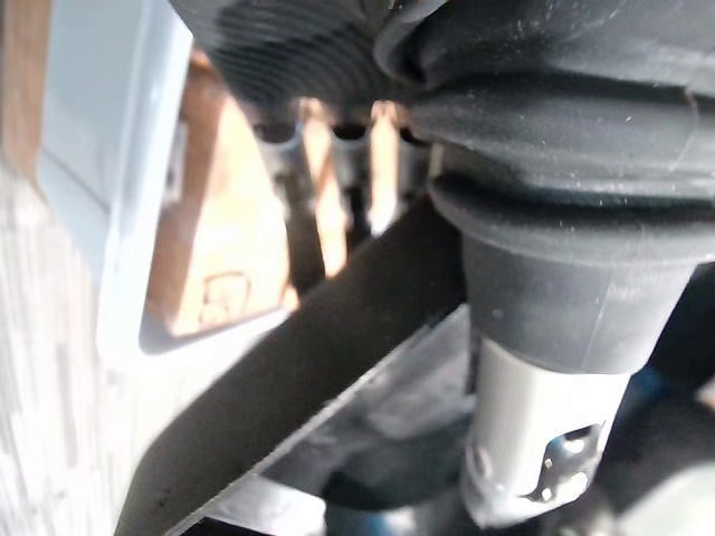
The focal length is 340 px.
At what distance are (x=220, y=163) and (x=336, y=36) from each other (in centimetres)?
26.2

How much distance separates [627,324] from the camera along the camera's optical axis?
0.293ft

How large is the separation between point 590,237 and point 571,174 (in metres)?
0.012

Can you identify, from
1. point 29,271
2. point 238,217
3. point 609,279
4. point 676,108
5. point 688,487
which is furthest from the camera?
point 29,271

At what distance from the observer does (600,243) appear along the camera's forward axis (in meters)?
0.063

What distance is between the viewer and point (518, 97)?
5.5 cm

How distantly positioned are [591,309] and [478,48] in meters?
0.068

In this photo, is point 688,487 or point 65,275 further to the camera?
point 65,275

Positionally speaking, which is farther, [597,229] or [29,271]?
[29,271]

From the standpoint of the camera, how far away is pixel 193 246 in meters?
0.345

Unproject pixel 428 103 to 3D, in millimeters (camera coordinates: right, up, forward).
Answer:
(12, 36, 69)

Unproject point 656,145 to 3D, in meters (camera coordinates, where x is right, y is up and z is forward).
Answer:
(0.046, 0.021, 0.054)

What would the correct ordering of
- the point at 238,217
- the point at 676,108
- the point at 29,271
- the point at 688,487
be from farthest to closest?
the point at 29,271, the point at 238,217, the point at 688,487, the point at 676,108

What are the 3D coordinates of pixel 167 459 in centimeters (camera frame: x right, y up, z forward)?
(-7.9, -7.2, 13.4)

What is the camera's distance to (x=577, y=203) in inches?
2.61

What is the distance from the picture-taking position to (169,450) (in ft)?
0.444

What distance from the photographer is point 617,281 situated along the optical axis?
81 millimetres

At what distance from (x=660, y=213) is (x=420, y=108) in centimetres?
4.9

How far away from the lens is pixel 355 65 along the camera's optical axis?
0.299 ft

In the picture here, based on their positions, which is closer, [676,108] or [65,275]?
[676,108]

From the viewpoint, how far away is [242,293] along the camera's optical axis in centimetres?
44.9
